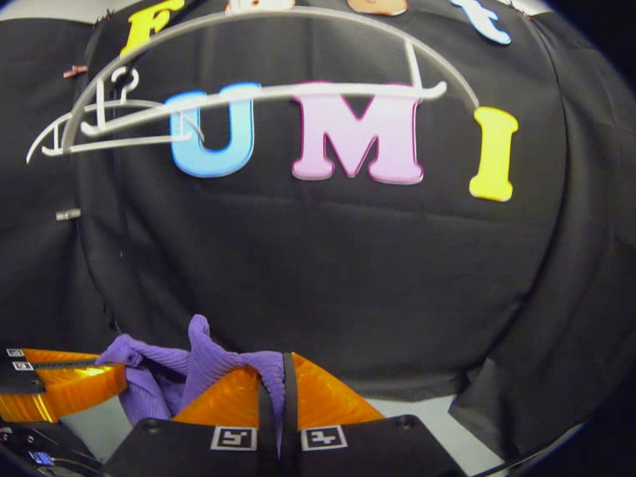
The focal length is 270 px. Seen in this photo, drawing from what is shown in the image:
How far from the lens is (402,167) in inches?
25.89

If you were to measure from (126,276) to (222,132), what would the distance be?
738mm

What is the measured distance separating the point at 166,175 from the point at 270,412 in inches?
32.80

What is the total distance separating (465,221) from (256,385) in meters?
0.76

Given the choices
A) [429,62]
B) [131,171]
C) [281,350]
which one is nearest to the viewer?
[429,62]

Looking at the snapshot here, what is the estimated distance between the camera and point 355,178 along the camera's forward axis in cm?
67.8

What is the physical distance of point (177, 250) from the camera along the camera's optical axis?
2.627ft

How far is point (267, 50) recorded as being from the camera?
1.832 feet

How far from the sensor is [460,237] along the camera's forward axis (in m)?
0.71

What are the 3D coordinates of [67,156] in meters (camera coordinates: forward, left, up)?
(0.651, 0.967, 0.375)

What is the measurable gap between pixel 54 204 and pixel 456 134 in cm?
142.8

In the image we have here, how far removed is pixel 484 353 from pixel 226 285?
106.0 centimetres

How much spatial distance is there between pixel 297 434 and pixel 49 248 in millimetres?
1216

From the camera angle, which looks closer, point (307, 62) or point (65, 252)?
point (307, 62)

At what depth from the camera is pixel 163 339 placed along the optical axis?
96.7 centimetres

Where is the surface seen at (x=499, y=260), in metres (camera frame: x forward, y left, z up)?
(0.721, -0.597, -0.078)

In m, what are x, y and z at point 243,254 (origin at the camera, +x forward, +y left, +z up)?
(0.781, 0.224, -0.055)

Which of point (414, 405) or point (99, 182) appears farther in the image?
point (414, 405)

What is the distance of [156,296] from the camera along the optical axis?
887mm

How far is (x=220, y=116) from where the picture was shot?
64.1 cm

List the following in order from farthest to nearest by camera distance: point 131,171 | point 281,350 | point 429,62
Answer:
point 281,350 > point 131,171 > point 429,62

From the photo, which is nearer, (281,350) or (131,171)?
(131,171)

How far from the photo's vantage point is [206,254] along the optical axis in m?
0.80
